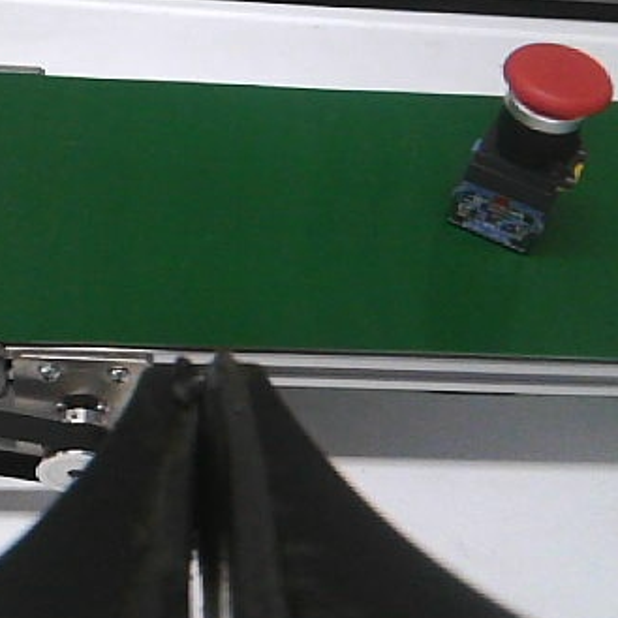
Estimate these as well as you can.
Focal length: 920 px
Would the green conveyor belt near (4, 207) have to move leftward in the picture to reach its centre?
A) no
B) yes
A) no
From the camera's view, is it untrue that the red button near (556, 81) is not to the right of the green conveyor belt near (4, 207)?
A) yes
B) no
A) yes
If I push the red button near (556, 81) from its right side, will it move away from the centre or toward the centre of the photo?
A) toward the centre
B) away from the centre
A) toward the centre
